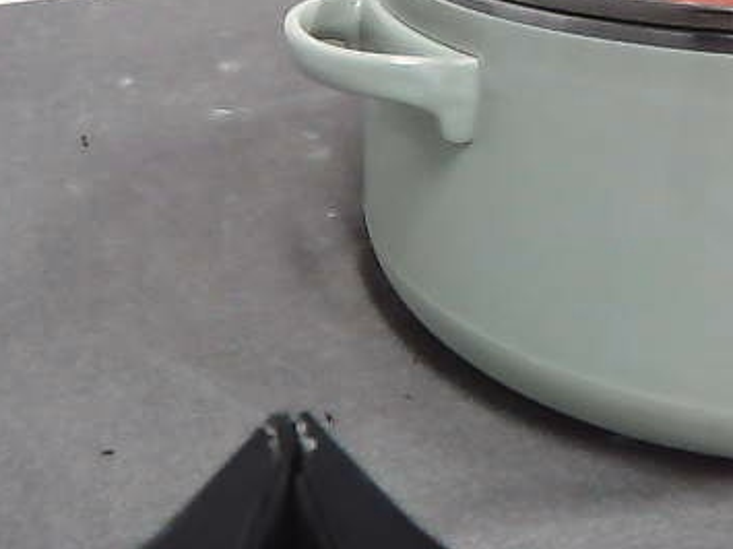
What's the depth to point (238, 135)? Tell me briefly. 0.504 m or so.
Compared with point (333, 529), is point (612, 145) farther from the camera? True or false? true
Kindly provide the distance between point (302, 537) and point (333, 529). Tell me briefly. approx 0.013 m
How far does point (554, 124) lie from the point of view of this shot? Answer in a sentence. Its depth is about 0.240 m.
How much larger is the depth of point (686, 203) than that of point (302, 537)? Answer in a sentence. Point (686, 203) is farther by 0.125 m.
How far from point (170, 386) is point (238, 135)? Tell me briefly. About 0.211 m, straight-line.
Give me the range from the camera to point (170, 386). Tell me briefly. Somewhere near 0.327 m.
